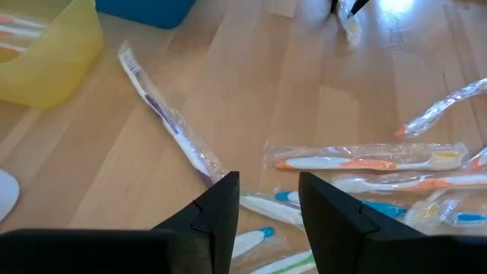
Operator: What 3D move, in the hand's own frame, puts the fingertips on the toothbrush at <247, 240>?
Robot: 0.9 cm to the left, 8.6 cm down and 5.9 cm forward
